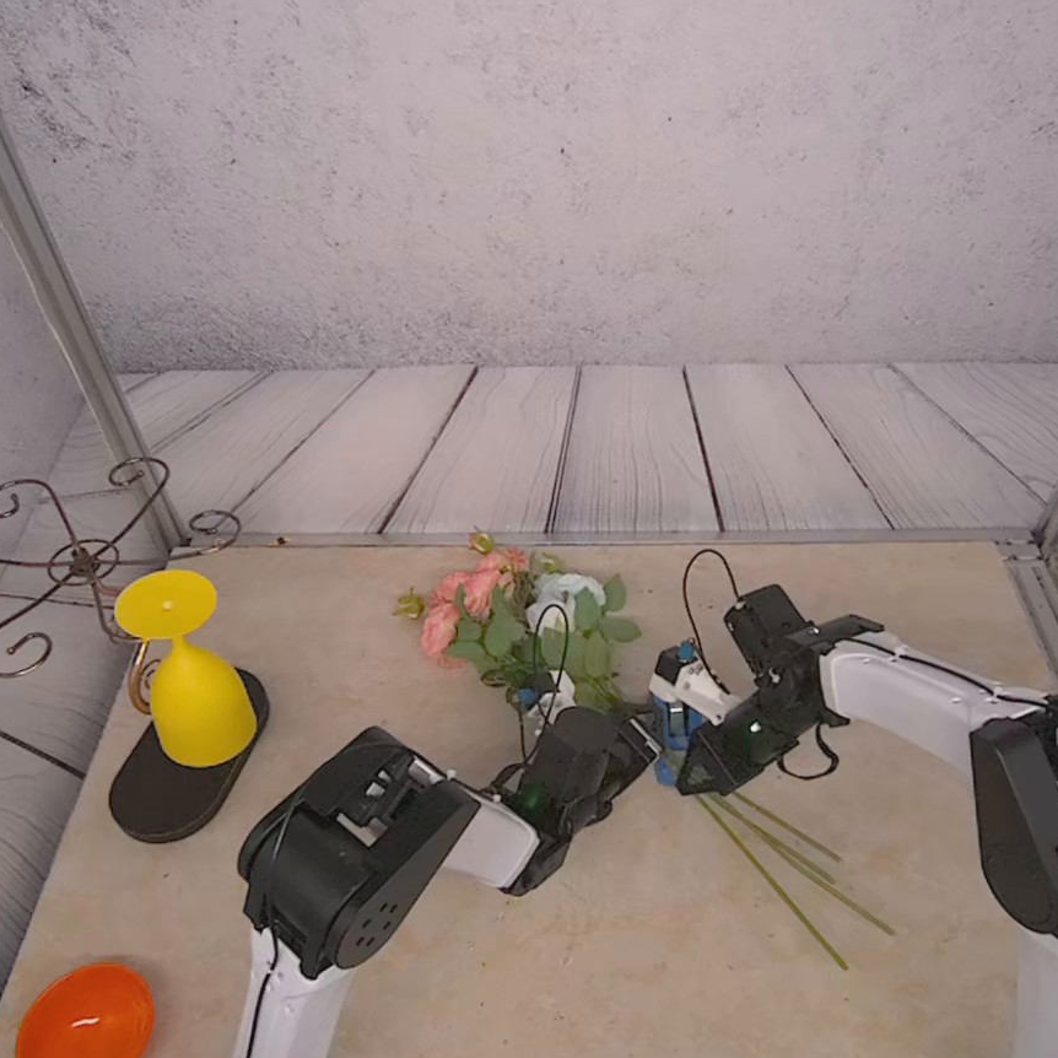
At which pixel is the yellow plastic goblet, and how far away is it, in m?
(205, 721), 0.783 m
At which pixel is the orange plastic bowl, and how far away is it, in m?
(85, 1030), 0.817 m
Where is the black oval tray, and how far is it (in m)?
(147, 794), 0.973 m
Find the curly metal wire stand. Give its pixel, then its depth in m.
(139, 482), 1.176 m
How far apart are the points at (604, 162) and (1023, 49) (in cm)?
38.6
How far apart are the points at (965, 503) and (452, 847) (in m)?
0.94
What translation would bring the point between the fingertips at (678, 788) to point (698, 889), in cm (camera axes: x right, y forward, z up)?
1.9, -1.3, -9.9
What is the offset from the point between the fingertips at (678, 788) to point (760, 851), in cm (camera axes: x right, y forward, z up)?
7.3, -5.2, -5.0
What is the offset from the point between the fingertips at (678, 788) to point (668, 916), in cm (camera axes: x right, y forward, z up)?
-1.4, -3.8, -11.8
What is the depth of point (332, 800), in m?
0.57
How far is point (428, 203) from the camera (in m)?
0.94
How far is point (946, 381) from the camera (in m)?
1.10
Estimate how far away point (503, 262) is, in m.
0.99
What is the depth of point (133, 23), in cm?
81.4
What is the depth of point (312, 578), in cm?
121.6
